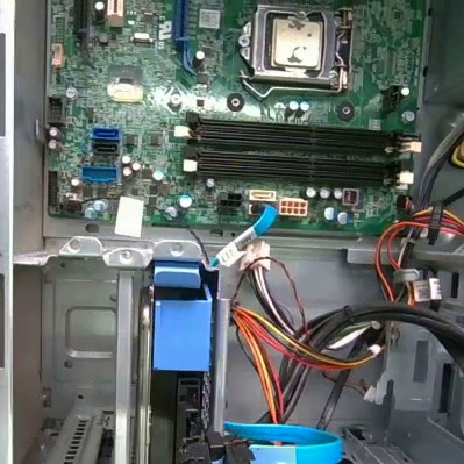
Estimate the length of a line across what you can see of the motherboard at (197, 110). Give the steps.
Physical size ≈ 24.4 cm
Opposite edges: (46, 106), (416, 118)
Size in the image = √((416 − 46)² + (118 − 106)²) = 370 px
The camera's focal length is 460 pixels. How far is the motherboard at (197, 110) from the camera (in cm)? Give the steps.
Depth = focal length × physical size ÷ size in the image = 460 × 24.4 ÷ 370 = 30.3 cm
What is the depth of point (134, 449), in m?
0.182
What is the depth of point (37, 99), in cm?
27.5
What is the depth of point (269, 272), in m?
0.324
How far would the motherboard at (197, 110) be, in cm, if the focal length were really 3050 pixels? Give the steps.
Depth = focal length × physical size ÷ size in the image = 3050 × 24.4 ÷ 370 = 201.1 cm
